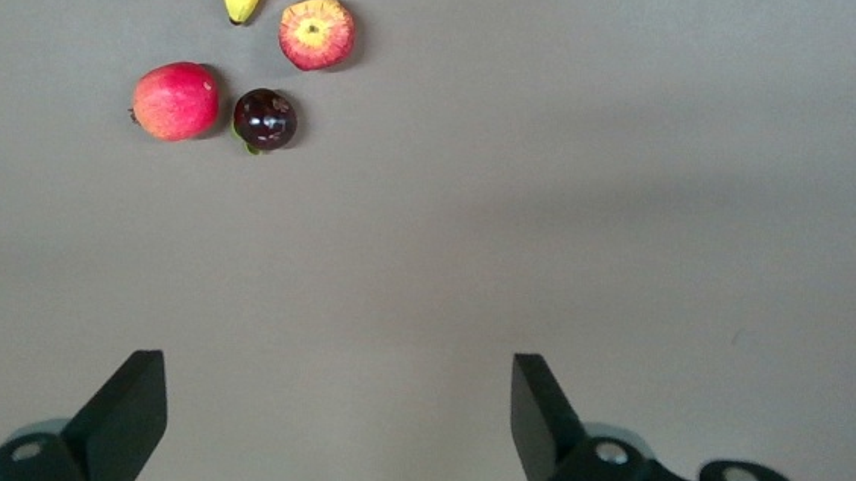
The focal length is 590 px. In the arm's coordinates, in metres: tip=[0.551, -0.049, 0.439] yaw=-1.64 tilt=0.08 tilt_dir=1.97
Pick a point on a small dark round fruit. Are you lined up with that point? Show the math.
Small dark round fruit: at (264, 117)
Spot straight below the gripper: (395, 168)
Offset right in the picture: about -0.120 m
Offset up in the picture: about 0.057 m
Picture right, in the arm's axes = (cos(yaw), sin(yaw)) = (cos(-1.64), sin(-1.64)) = (-0.069, -0.998)
Picture up, in the arm's axes = (-sin(yaw), cos(yaw)) = (0.998, -0.069)
Move = offset right * picture right + offset up * picture up = -0.120 * (-0.069, -0.998) + 0.057 * (0.998, -0.069) = (0.065, 0.116) m
Goal = tip + move = (0.551, -0.049) + (0.065, 0.116) = (0.616, 0.067) m
Distance to move = sqrt(0.065^2 + 0.116^2) = 0.133 m
Lined up (within 0.02 m)? 0.133 >= 0.02, so no
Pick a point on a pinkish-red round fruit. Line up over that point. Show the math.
Pinkish-red round fruit: at (176, 97)
Spot straight below the gripper: (395, 168)
Offset right in the picture: about -0.198 m
Offset up in the picture: about 0.078 m
Picture right, in the arm's axes = (cos(yaw), sin(yaw)) = (cos(-1.64), sin(-1.64)) = (-0.069, -0.998)
Picture up, in the arm's axes = (-sin(yaw), cos(yaw)) = (0.998, -0.069)
Move = offset right * picture right + offset up * picture up = -0.198 * (-0.069, -0.998) + 0.078 * (0.998, -0.069) = (0.092, 0.192) m
Goal = tip + move = (0.551, -0.049) + (0.092, 0.192) = (0.643, 0.143) m
Distance to move = sqrt(0.092^2 + 0.192^2) = 0.213 m
Already lined up (within 0.02 m)? 0.213 >= 0.02, so no
